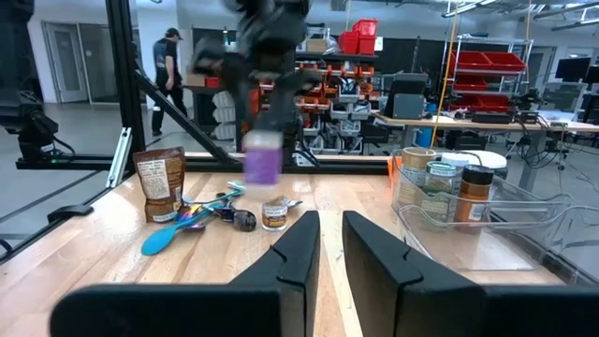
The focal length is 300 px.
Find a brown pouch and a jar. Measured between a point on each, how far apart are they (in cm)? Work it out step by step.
Brown pouch: pixel (159, 163), depth ~ 46.8 cm
Jar: pixel (477, 174), depth ~ 44.9 cm
Difference across the image ~ 48.2 cm
Depth difference = 46.8 - 44.9 = 1.9 cm
Total distance = sqrt(difference across the image**2 + depth difference**2) = sqrt(48.2**2 + 1.9**2) = 48.2 cm
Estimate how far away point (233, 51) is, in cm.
38.1
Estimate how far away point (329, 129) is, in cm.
236.5
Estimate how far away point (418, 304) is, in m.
0.052
